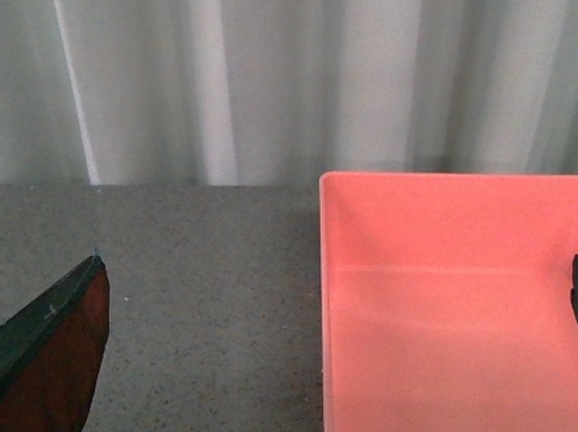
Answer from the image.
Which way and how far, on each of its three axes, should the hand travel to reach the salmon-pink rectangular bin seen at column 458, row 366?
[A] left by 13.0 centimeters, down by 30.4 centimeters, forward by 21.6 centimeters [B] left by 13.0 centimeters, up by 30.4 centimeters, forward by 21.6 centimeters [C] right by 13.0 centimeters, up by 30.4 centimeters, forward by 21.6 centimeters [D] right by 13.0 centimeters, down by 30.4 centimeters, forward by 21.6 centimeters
D

